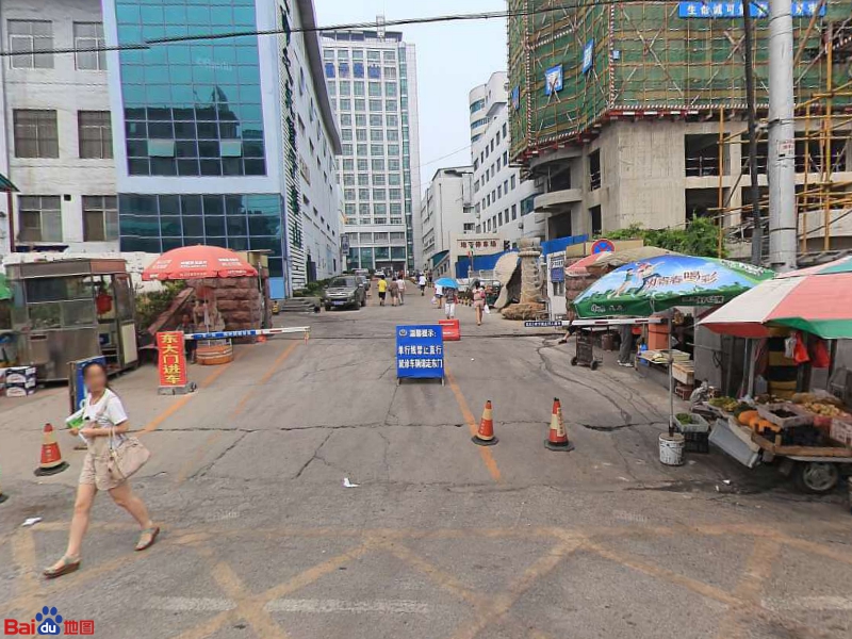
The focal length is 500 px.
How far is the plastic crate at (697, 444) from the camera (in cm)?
660.5
